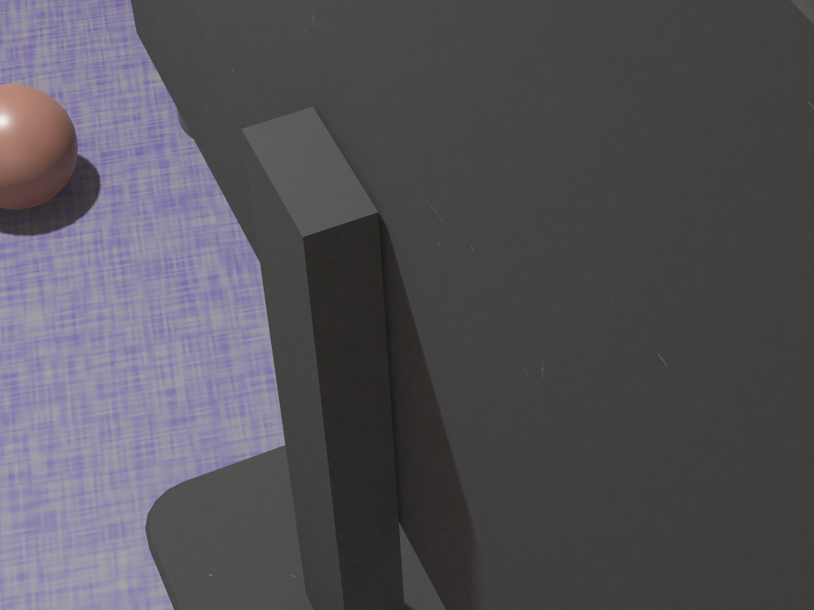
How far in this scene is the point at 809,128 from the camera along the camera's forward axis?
0.281 meters

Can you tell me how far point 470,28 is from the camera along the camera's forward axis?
41.5cm

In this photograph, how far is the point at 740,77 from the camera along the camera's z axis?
0.297 meters

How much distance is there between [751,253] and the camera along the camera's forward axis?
1.032ft

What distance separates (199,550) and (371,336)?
0.242 meters

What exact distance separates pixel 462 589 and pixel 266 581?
0.187 metres

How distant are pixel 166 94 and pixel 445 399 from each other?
51.7 cm

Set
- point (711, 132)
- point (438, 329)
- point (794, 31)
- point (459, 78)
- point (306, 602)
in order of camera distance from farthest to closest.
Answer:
point (306, 602) > point (438, 329) > point (459, 78) > point (711, 132) > point (794, 31)

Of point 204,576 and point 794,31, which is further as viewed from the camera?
point 204,576

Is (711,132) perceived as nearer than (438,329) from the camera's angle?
Yes

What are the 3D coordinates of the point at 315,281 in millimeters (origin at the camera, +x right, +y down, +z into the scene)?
(-29, -7, 553)

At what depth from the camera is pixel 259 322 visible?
0.893 metres

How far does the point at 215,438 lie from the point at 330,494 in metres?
0.218

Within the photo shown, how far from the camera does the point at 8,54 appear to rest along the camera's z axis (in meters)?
1.048

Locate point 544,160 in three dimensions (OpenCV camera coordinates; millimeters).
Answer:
(31, -32, 397)

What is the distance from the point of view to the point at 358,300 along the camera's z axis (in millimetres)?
568

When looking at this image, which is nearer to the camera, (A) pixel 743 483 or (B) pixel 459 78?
(A) pixel 743 483

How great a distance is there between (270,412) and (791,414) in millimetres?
551

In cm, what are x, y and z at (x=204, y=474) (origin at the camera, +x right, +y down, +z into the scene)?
(-9.4, 7.9, 81.7)

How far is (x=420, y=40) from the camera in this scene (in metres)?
0.454

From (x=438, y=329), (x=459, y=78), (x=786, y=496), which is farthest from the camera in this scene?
(x=438, y=329)

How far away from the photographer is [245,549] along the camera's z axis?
2.583 feet

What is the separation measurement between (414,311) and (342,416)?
73mm
